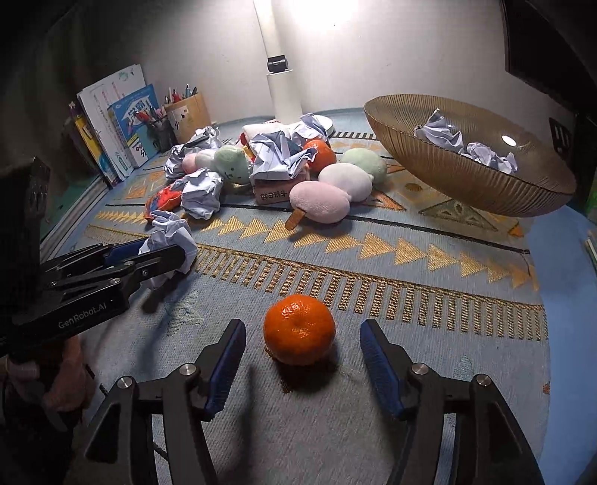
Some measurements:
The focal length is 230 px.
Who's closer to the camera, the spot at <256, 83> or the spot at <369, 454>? the spot at <369, 454>
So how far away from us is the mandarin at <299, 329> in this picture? 4.2 inches
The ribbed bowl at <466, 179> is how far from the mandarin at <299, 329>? 6.0 inches
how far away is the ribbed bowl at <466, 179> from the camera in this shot 4.9 inches
